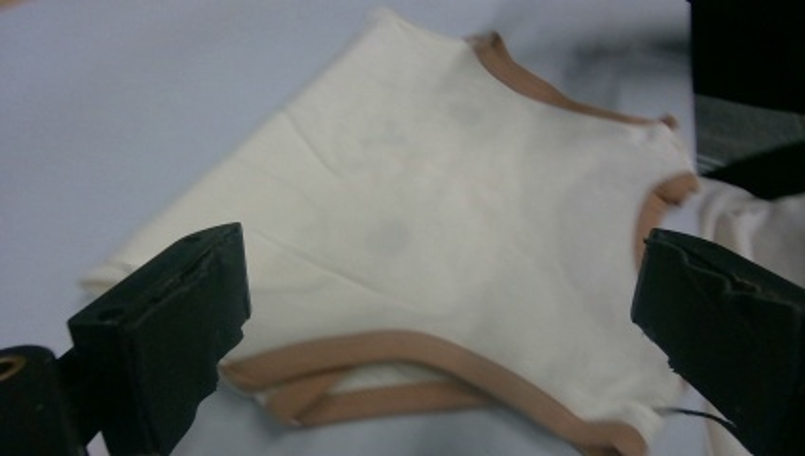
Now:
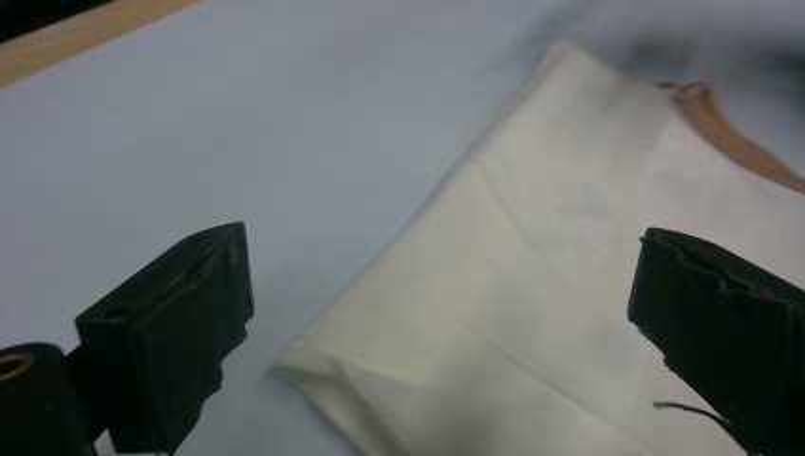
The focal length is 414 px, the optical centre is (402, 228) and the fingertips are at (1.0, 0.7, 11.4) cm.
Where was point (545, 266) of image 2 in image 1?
[342, 185]
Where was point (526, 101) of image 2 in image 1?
[341, 59]
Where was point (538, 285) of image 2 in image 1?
[334, 200]
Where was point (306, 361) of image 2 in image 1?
[115, 275]
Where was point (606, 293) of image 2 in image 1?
[393, 200]
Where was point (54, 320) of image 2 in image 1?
out of view
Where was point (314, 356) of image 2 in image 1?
[121, 269]
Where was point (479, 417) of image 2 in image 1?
[281, 302]
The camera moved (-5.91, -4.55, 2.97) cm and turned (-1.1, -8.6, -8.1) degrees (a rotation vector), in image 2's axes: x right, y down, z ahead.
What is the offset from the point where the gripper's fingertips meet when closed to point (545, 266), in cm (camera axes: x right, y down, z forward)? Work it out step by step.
In image 1: (342, 185)
Lens distortion: small
With the camera's turn undone = (342, 185) rotated by (1.1, 8.6, 8.1) degrees = (411, 174)
Disparity in x = 411 - 545 = -134 px
Pixels from centre = 411 - 402 = 9 px
Depth = (focal length * move right - pixels from centre * move ahead) / disparity = (414 * (-5.91) - 9 * 2.97) / (-134) = (-2446.74 - 26.73) / (-134) = -2473.47 / (-134) = 18.5 cm
Right of the camera = (x - centre x) * depth / focal length = (545 - 402) * 18.5 / 414 = 6.4 cm
Down from the camera = (y - centre y) * depth / focal length = (266 - 228) * 18.5 / 414 = 1.7 cm
Offset = (right, down, depth) - fingertips = (6.4, 1.7, 18.5) - (1.0, 0.7, 11.4) = (5.4, 1.0, 7.1) cm
Would closing now pinch that exact spot? no
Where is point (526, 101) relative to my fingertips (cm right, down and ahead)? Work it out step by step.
In image 1: (341, 59)
Lens distortion: small
With the camera's turn undone = (341, 59) rotated by (1.1, 8.6, 8.1) degrees = (428, 48)
Disparity in x = 428 - 526 = -98 px
Pixels from centre = 428 - 402 = 26 px
Depth = (focal length * move right - pixels from centre * move ahead) / disparity = (414 * (-5.91) - 26 * 2.97) / (-98) = (-2446.74 - 77.22) / (-98) = -2523.96 / (-98) = 25.8 cm
Right of the camera = (x - centre x) * depth / focal length = (526 - 402) * 25.8 / 414 = 7.7 cm
Down from the camera = (y - centre y) * depth / focal length = (101 - 228) * 25.8 / 414 = -7.9 cm
Offset = (right, down, depth) - fingertips = (7.7, -7.9, 25.8) - (1.0, 0.7, 11.4) = (6.7, -8.6, 14.4) cm
Would closing now pinch that exact spot? no
